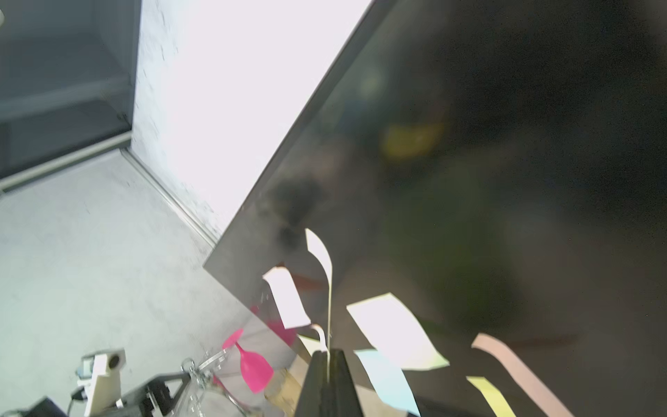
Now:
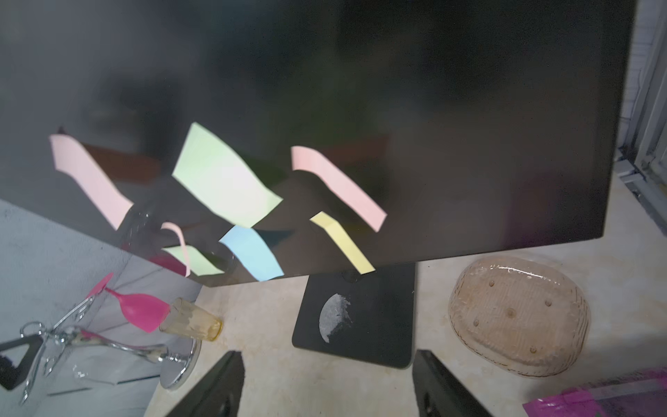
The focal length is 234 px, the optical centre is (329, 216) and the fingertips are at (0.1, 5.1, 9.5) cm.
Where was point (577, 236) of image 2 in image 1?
out of view
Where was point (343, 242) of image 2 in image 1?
[500, 408]
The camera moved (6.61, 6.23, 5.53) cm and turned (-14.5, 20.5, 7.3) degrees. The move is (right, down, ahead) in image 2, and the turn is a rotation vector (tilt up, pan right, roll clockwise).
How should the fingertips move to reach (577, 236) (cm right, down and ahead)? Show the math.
Match in image 1: out of view, so can't triangulate
Depth ≈ 16.8 cm
Right of the camera ≈ 17.9 cm
Down from the camera ≈ 1.3 cm
Offset = (right, down, depth) - fingertips = (17.9, 1.3, 16.8) - (0.1, 5.1, 9.5) = (17.8, -3.8, 7.3) cm
Between the fingers? no
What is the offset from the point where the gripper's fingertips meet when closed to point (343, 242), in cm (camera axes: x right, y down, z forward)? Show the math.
Match in image 1: (500, 408)
Lens distortion: small, but non-square pixels can throw off triangulation
Depth ≈ 23.4 cm
Right of the camera ≈ 1.4 cm
Down from the camera ≈ 2.4 cm
Offset = (right, down, depth) - fingertips = (1.4, 2.4, 23.4) - (0.1, 5.1, 9.5) = (1.3, -2.7, 13.9) cm
Between the fingers? no
